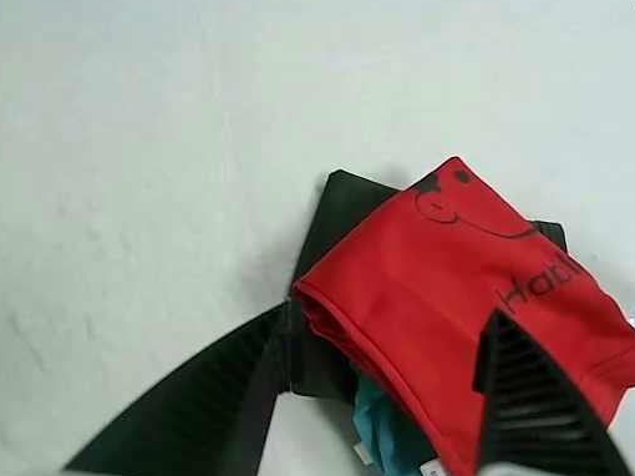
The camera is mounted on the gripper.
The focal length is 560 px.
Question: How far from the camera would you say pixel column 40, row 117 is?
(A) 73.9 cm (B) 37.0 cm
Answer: B

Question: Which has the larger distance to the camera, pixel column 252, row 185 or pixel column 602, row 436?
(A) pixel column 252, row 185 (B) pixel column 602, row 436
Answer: A

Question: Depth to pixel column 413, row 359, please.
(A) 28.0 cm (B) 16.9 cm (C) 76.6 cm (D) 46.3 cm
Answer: A

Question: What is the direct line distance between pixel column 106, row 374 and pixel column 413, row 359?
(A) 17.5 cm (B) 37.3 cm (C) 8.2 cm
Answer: A

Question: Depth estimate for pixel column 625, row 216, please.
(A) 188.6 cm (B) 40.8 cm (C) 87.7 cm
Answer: B

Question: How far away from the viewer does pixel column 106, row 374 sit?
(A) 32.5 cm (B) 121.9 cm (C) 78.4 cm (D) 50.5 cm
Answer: A

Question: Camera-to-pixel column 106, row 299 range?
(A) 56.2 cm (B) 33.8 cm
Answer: B

